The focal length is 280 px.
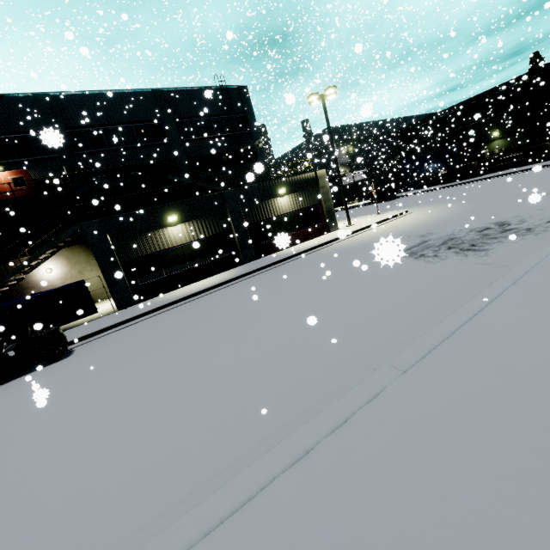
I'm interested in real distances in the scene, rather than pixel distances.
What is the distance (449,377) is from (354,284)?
5678mm

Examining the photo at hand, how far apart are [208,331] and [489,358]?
7.27 metres

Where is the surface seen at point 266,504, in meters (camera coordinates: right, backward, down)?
(-0.08, -2.82, 2.35)

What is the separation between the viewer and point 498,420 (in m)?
3.00

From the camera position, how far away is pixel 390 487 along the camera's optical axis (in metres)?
2.65

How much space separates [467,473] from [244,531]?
2190 millimetres

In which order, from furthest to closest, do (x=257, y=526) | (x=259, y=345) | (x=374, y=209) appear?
(x=374, y=209) > (x=259, y=345) > (x=257, y=526)

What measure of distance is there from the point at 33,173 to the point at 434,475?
87.1 ft

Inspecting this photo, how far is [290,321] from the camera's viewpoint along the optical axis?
783 centimetres

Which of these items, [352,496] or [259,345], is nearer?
[352,496]

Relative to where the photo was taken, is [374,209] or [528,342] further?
[374,209]

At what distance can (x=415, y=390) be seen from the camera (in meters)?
3.73

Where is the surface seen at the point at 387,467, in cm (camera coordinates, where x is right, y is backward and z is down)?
(116, -284, 200)

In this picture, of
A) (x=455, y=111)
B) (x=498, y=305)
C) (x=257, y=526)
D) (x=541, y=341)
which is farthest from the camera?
(x=455, y=111)

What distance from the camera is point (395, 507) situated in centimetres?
248

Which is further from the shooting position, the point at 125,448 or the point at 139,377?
the point at 139,377

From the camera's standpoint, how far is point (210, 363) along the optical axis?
6.76 m

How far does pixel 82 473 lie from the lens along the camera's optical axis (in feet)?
14.3

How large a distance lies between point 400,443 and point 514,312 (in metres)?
3.54

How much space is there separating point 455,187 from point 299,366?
114ft

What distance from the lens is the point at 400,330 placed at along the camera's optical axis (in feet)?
19.0

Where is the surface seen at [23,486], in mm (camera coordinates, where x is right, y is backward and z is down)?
(-4049, -4430, 3412)

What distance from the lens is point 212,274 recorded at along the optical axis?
18000 mm
